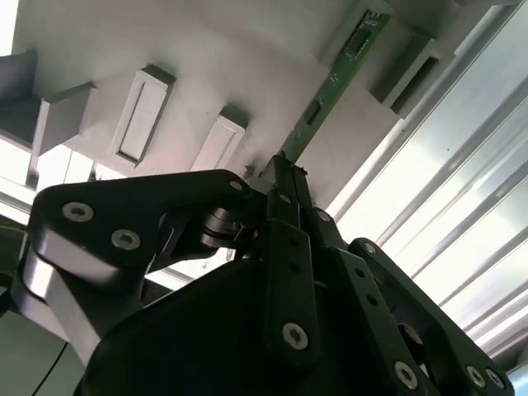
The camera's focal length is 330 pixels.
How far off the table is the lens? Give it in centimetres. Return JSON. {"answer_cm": 18.9}
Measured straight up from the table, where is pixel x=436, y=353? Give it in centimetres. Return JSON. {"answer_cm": 13.1}
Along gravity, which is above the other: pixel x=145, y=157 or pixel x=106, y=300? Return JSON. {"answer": "pixel x=106, y=300"}
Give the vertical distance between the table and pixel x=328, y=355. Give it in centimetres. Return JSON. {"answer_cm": 14.2}
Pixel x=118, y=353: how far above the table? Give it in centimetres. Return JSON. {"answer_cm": 15.4}
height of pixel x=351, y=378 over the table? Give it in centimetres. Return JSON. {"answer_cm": 14.6}
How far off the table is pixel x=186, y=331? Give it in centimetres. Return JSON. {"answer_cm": 14.6}
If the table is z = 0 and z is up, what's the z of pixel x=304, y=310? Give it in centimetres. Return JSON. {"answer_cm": 13.7}
